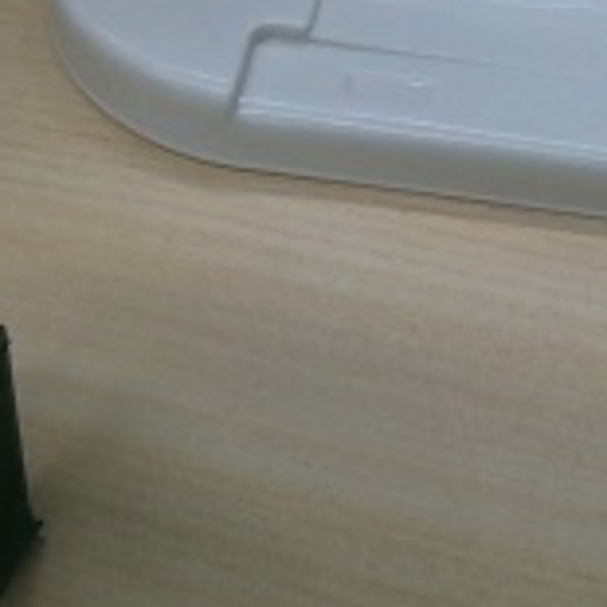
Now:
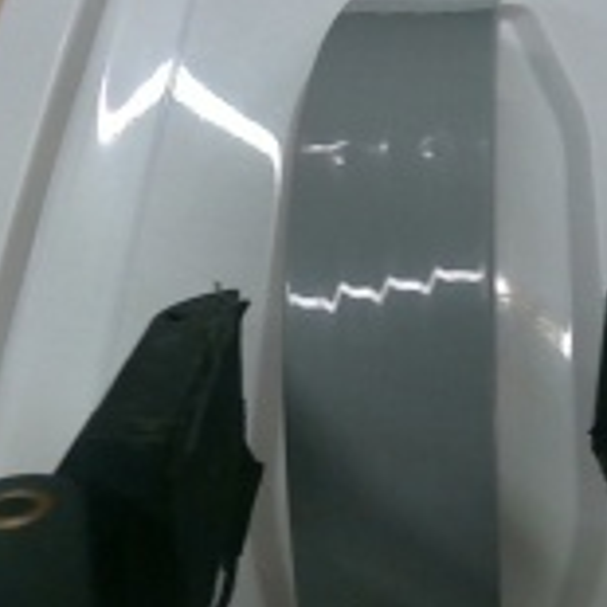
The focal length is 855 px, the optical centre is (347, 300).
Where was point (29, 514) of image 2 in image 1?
on the gripper
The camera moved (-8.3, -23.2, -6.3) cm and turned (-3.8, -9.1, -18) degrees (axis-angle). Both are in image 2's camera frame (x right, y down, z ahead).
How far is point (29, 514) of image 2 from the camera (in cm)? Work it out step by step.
Same point in image 1: it moves with the camera, so can't triangulate
Depth by eye: about 6.6 cm
